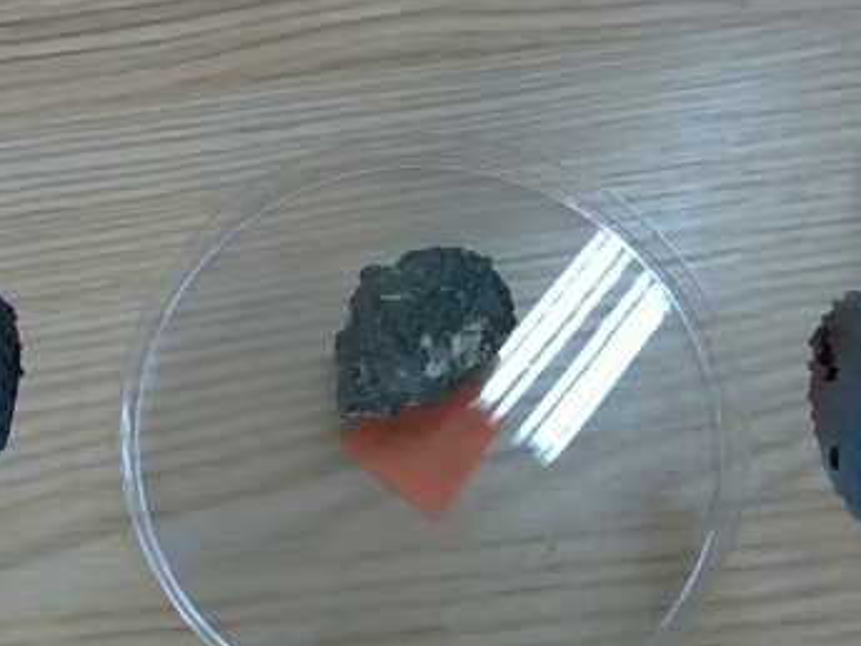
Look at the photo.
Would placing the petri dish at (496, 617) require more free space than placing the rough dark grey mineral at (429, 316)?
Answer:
yes
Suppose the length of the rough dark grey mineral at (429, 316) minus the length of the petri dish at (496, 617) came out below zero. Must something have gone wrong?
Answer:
no
